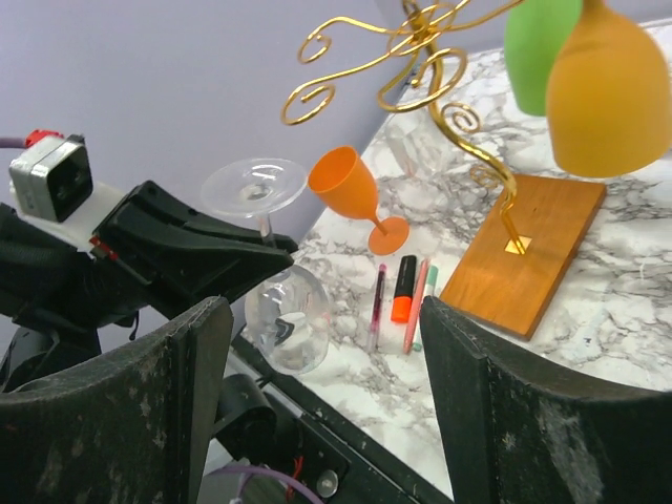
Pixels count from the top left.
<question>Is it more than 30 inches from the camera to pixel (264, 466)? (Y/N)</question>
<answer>N</answer>
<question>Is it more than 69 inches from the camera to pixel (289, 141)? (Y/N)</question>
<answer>N</answer>
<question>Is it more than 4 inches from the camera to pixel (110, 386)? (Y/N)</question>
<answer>N</answer>
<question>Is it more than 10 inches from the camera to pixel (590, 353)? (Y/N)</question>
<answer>Y</answer>
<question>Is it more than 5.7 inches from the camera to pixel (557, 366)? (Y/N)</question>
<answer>N</answer>
